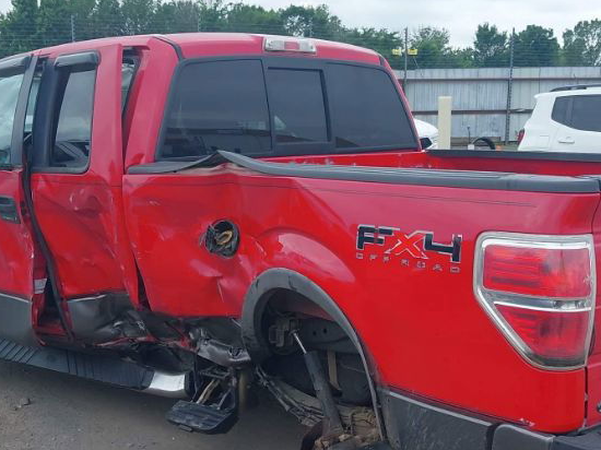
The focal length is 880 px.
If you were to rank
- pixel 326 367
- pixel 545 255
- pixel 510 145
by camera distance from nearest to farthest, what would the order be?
pixel 545 255 < pixel 326 367 < pixel 510 145

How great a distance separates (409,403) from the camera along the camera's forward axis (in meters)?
3.10

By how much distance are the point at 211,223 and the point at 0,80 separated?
2.26m

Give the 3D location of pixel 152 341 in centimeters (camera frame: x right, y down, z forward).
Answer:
(-79, 62, 476)

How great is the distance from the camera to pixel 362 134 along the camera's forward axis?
206 inches

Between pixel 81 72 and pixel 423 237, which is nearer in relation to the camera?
pixel 423 237

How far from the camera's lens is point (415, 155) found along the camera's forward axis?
18.0 feet

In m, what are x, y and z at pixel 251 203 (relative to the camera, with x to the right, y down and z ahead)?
(-0.20, -0.09, 3.72)

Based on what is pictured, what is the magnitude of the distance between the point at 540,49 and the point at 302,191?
42856mm

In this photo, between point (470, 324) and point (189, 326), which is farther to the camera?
point (189, 326)

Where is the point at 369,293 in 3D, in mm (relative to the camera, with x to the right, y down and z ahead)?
(251, 247, 3182)

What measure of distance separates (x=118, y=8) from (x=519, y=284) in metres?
46.8

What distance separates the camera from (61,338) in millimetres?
5063

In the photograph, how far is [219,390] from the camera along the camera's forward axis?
4.54m

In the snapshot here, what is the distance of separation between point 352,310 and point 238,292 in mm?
797

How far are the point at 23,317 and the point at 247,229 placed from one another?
1888 millimetres

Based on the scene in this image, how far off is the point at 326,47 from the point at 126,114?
51.9 inches

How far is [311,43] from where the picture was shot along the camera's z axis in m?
5.14

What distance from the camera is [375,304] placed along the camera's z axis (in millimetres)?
3164

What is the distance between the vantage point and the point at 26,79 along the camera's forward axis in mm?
5084

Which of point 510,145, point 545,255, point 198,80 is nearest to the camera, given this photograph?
point 545,255

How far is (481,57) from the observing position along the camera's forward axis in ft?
140

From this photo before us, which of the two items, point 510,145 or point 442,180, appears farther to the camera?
point 510,145
